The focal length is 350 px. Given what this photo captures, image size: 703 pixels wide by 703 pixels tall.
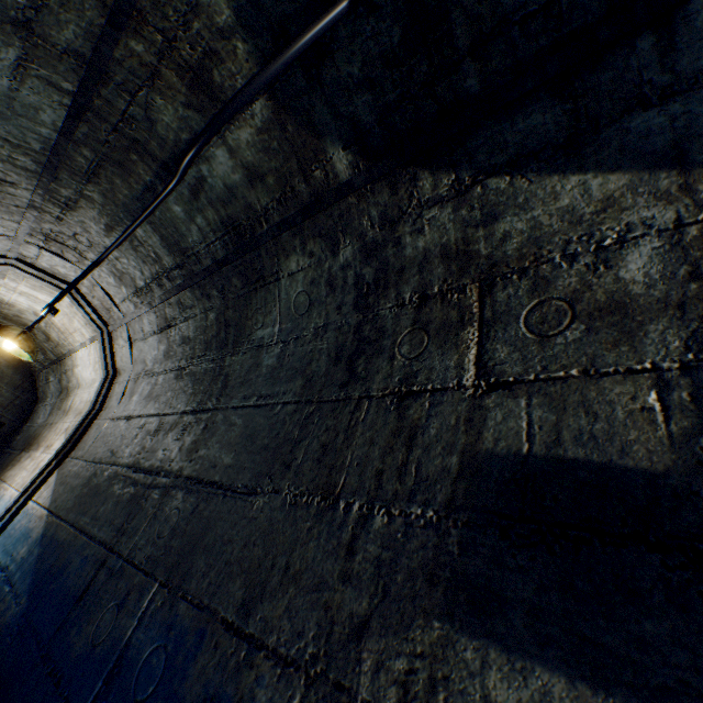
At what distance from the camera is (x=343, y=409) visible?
3.82 feet

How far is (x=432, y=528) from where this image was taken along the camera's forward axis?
74 cm

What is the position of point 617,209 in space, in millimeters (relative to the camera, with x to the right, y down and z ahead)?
(650, -347, 857)

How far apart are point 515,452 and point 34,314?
491 cm

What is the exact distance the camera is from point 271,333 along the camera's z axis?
170cm

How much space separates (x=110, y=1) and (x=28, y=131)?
0.85 metres

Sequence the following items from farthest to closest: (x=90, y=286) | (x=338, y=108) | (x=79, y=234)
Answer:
1. (x=90, y=286)
2. (x=79, y=234)
3. (x=338, y=108)

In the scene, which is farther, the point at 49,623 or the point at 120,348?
the point at 120,348

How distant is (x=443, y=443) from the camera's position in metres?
0.86

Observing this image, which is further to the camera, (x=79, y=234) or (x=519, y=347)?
(x=79, y=234)

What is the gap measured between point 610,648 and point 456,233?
102 cm

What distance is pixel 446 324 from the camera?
1071 millimetres

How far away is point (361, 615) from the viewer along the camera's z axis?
709mm

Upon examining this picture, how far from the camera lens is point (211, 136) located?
1.09m

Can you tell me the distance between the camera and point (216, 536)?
1.13 meters

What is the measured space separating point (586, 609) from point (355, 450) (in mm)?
604

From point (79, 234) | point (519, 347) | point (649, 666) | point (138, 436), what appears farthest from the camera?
point (79, 234)

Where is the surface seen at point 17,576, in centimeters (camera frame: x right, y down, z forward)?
(-174, 117, 183)

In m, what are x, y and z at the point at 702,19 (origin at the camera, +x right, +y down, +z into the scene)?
(0.75, -0.71, 0.75)

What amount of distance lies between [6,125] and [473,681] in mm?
2516

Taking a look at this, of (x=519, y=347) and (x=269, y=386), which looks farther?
(x=269, y=386)

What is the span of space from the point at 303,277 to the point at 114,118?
3.51 feet

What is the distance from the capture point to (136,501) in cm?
161
